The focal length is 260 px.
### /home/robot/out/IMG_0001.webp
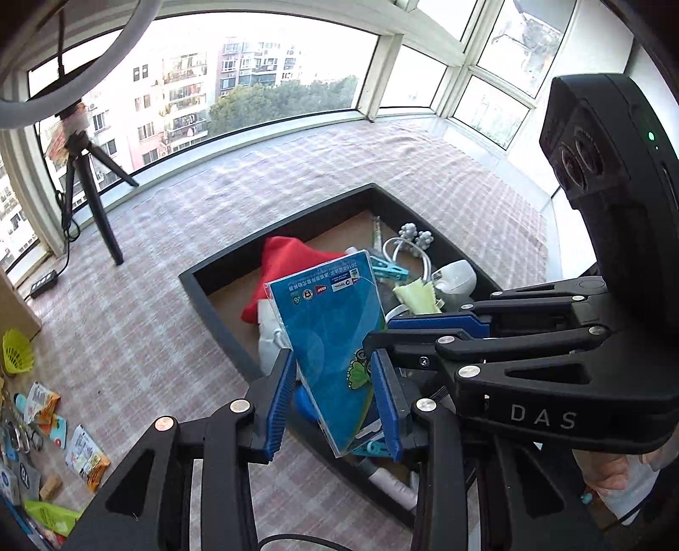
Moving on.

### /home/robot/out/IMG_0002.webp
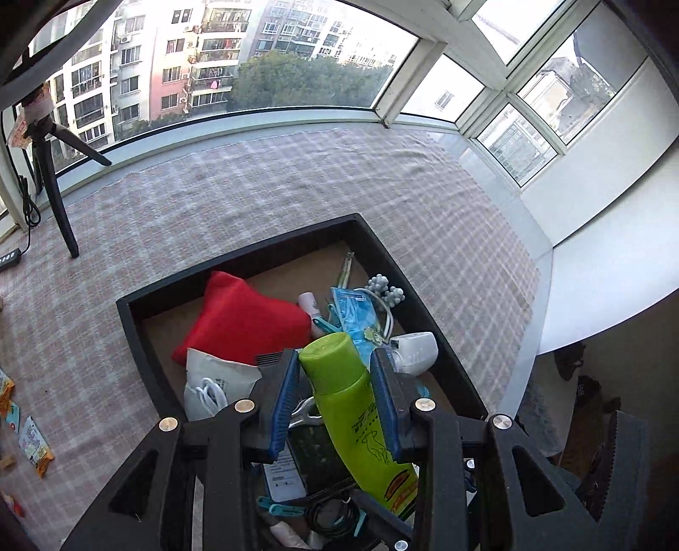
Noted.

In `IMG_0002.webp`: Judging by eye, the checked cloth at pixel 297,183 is 401 mm from the camera.
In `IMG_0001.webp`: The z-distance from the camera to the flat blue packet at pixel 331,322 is 129 mm.
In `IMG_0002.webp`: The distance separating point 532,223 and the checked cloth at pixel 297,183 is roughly 1099 mm.
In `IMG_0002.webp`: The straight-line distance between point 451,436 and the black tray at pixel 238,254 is 248 mm.
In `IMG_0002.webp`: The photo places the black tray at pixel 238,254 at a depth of 255 mm.
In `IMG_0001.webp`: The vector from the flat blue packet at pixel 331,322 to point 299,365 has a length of 26 mm.
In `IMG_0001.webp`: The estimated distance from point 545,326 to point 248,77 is 595 mm.
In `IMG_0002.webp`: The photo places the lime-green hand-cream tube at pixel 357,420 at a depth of 113 mm.
